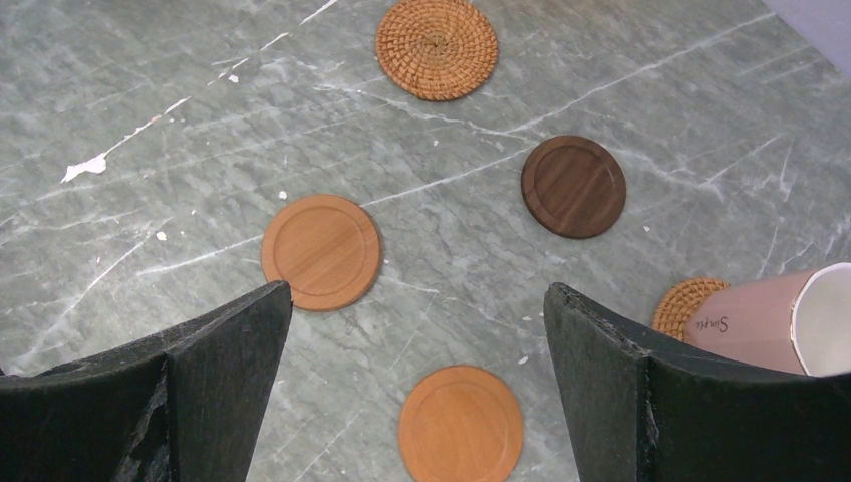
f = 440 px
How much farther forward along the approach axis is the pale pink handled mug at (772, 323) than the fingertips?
About 39 mm along the axis.

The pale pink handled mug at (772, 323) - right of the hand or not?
Yes.

